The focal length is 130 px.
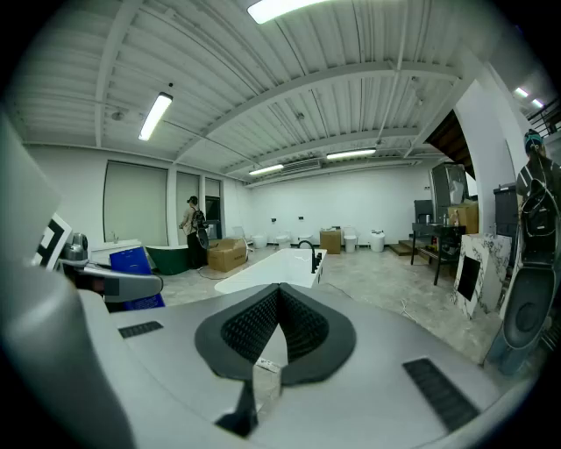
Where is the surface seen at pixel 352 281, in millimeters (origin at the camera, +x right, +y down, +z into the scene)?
(1115, 960, 1872)

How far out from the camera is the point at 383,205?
3.445 meters

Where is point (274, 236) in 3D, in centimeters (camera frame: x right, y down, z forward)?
(-31.8, 56.0, 510.6)

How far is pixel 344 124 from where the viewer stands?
2157 millimetres

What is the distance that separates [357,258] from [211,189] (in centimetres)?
479.6

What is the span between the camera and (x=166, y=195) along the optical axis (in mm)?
2774

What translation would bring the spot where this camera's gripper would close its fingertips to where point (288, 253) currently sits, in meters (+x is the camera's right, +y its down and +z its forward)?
(0.102, 0.452, 2.008)

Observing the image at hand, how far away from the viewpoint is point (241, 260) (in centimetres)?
300.2

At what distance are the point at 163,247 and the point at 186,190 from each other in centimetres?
171.3

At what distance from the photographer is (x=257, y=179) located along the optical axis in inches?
211.96

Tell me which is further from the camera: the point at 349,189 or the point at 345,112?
the point at 349,189

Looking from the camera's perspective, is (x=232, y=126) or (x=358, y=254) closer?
(x=232, y=126)

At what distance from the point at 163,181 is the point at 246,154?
93.18 inches

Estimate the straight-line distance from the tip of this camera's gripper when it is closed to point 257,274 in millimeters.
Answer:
1462

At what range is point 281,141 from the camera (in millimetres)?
2809

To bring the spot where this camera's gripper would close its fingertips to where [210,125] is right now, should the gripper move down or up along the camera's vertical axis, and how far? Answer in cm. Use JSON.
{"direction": "up", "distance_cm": 179.6}

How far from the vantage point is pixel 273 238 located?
5139 millimetres

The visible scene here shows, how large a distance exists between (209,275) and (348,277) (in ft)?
8.559

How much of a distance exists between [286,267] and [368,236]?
10.103ft

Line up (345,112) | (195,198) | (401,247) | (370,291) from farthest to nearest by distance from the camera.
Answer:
1. (401,247)
2. (195,198)
3. (345,112)
4. (370,291)

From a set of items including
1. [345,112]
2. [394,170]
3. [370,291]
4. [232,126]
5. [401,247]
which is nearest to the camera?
[370,291]

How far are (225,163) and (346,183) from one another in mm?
3830

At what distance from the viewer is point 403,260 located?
89.99 inches

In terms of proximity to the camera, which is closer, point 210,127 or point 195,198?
point 210,127

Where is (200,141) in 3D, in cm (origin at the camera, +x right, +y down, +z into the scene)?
(-162.9, -158.3, 212.8)

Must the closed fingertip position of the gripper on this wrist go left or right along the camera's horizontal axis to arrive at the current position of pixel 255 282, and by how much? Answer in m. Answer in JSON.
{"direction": "left", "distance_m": 0.294}

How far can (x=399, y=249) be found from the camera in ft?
9.095
